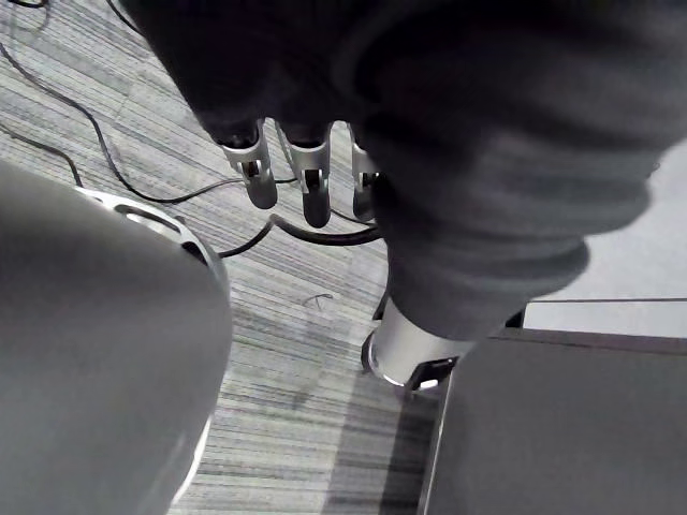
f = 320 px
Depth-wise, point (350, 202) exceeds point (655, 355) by 43.7 cm.
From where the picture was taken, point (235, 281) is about 59.5 cm away.
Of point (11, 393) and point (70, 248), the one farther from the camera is point (70, 248).
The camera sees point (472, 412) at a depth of 44.6 cm.
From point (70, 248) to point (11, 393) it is 4.5 cm.
